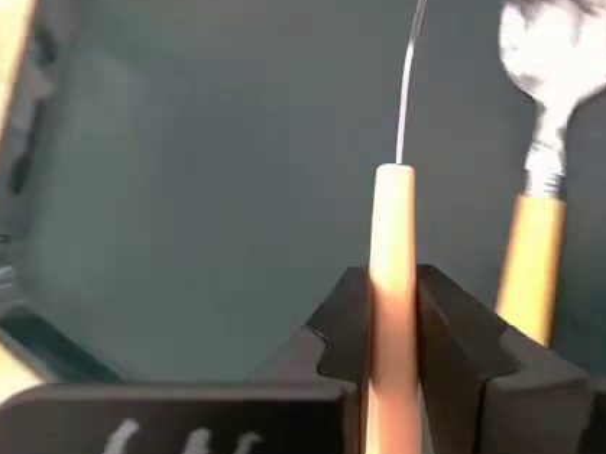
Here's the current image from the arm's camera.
If you stood facing the lens, would the spoon @ <561, 31> be on your right compared to the orange-handled fork @ <397, 233>?
no

Rotate the picture so its right edge becomes the top. Is the orange-handled fork @ <397, 233> now below or above the spoon @ <561, 31>?
below

Suppose a depth-based mist overlay is applied to the picture. Which of the orange-handled fork @ <397, 233> or the spoon @ <561, 31> would be hidden more by the mist?
the spoon

